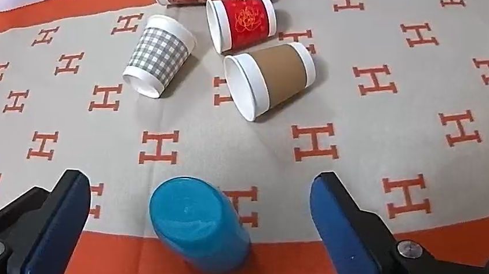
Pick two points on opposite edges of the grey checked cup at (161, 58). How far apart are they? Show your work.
Actual span ~ 6.2 cm
Edges: (135, 46), (181, 67)
Span in the image = sqrt((181 - 135)**2 + (67 - 46)**2) = 51 px
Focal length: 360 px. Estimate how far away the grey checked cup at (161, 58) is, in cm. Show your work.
Distance from the camera = focal length * actual span / span in the image = 360 * 6.2 / 51 = 43.8 cm
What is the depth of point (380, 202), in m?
0.300
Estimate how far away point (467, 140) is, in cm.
30.6
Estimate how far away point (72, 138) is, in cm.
44.3
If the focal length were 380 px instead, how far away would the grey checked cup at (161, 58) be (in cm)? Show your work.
Distance from the camera = focal length * actual span / span in the image = 380 * 6.2 / 51 = 46.2 cm
